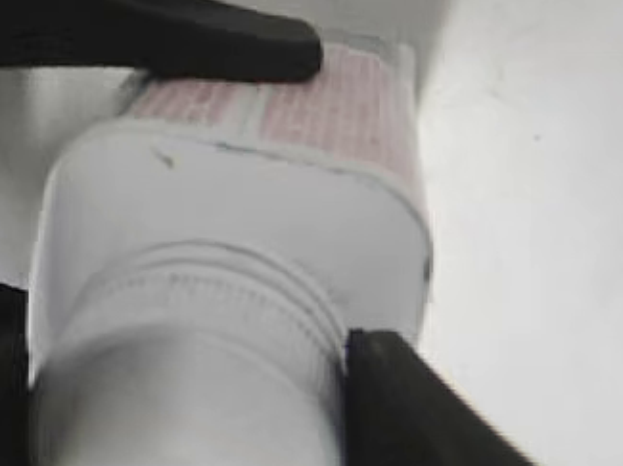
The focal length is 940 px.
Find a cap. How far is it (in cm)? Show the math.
Pixel: (186, 445)
Opposite edges: (33, 411), (340, 411)
Size in pixels = 340 − 33 = 307 px
True size ≈ 3.6 cm
Depth = focal length × true size ÷ size in pixels = 940 × 3.6 ÷ 307 = 11.0 cm
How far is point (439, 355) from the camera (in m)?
0.235
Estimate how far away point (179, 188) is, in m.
0.125
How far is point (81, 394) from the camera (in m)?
0.108
